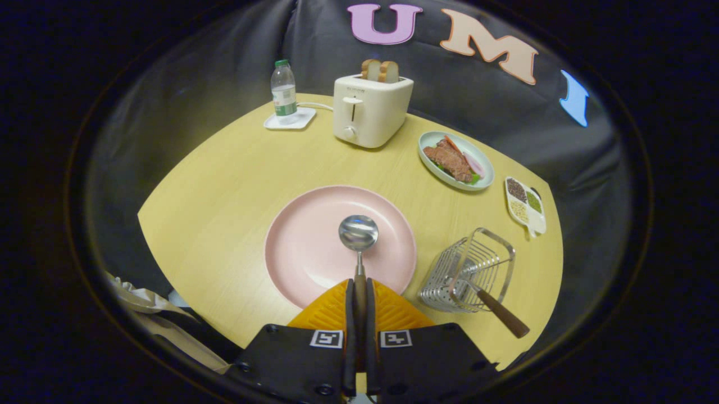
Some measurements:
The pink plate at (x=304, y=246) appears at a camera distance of 0.25 m.
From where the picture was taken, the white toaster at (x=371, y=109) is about 0.29 m away.
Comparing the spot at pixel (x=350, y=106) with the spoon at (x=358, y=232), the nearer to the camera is the spoon at (x=358, y=232).
